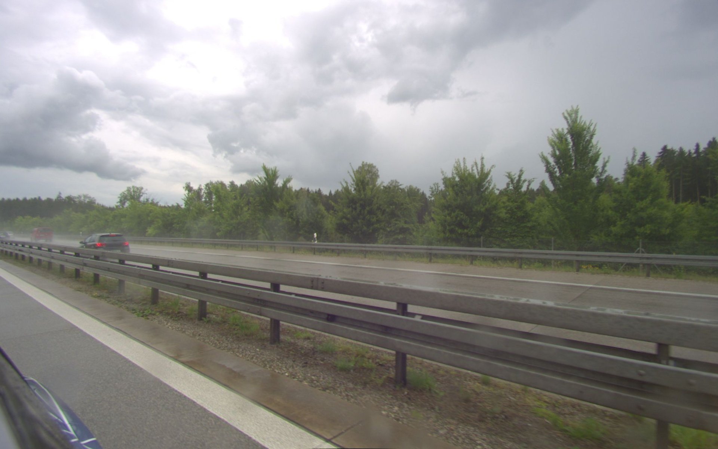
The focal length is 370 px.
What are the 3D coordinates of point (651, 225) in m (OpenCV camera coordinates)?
(11.18, 0.06, 13.97)

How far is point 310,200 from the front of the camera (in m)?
28.2

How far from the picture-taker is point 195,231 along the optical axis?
36245 millimetres

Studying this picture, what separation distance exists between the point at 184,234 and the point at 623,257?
127 ft

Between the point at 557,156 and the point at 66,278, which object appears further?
the point at 557,156

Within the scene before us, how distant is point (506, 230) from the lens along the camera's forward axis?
18437mm

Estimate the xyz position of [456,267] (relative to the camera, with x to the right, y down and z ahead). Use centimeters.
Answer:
(434, 180, 1565)

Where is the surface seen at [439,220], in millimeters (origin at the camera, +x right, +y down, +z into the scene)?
(4513, -123, 19659)

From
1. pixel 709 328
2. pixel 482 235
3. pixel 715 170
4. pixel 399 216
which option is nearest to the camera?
pixel 709 328

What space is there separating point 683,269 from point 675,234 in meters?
2.77

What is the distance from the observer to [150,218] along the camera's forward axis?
45.6m

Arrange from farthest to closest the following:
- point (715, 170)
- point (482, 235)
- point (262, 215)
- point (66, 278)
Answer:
point (262, 215), point (482, 235), point (715, 170), point (66, 278)

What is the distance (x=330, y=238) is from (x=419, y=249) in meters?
6.65

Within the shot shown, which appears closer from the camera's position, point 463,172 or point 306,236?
point 463,172

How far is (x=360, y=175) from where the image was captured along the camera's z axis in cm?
2471

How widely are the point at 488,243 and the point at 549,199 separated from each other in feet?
11.4

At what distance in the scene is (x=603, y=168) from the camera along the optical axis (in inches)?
610

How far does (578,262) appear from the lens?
13322 millimetres

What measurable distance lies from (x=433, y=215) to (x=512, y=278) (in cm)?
795

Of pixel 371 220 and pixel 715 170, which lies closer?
pixel 715 170

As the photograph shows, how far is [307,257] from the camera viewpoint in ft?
73.6

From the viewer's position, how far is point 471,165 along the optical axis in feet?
66.1

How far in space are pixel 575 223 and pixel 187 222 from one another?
35804 millimetres
